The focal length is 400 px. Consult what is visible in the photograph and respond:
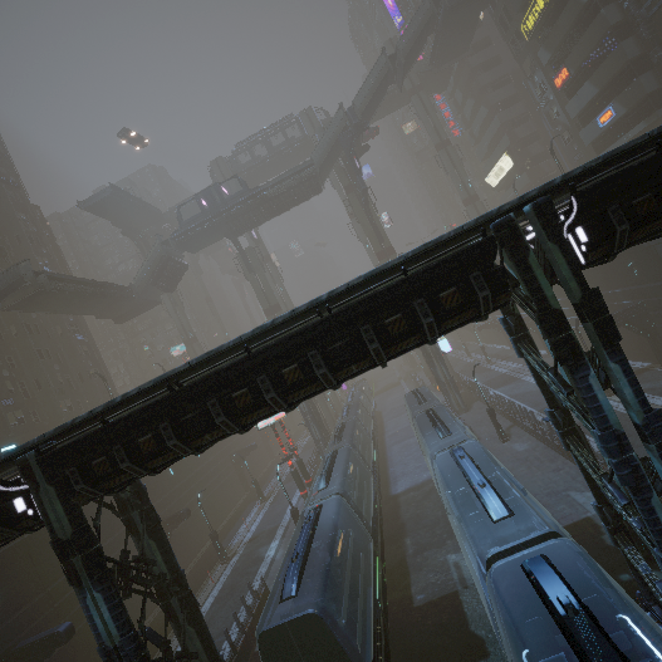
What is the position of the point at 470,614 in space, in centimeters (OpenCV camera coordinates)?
(565, 1151, 1629)

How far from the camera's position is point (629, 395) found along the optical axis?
8.98 meters

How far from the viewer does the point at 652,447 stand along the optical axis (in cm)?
894

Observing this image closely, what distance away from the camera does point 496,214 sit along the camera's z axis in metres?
8.69

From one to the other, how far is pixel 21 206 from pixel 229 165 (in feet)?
97.9

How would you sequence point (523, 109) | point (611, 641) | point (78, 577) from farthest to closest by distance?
point (523, 109) > point (78, 577) > point (611, 641)

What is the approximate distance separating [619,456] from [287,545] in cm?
2464

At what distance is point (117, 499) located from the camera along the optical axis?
13.0 m

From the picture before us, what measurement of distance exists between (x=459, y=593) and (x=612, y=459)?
1223cm

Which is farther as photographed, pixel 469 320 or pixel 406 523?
pixel 406 523

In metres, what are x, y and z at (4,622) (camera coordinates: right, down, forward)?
(-16.07, 14.34, 19.59)

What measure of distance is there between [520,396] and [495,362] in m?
18.9

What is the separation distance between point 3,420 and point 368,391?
1642 inches

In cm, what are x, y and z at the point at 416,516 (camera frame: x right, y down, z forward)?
(553, 1203, 2600)

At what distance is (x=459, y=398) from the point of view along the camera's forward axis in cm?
3847

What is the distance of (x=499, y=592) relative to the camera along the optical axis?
30.8 ft

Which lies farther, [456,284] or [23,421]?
[23,421]

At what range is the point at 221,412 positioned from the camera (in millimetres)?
9440

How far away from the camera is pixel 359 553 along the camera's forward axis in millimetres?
18853

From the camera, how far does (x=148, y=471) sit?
10.2 meters

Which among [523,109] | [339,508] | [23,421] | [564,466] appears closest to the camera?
[339,508]

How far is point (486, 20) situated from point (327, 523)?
68.5 metres

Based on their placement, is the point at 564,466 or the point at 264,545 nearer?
the point at 564,466
